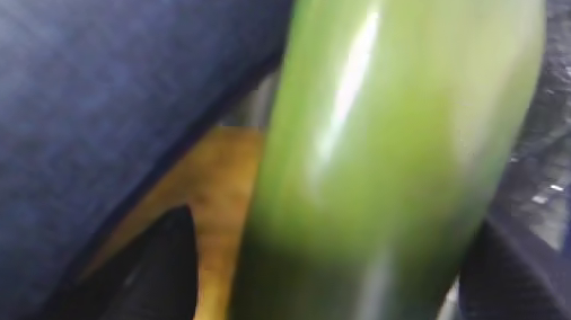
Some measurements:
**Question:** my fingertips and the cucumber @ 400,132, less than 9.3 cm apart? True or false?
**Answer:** true

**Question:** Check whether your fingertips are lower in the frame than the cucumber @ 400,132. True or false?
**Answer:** true

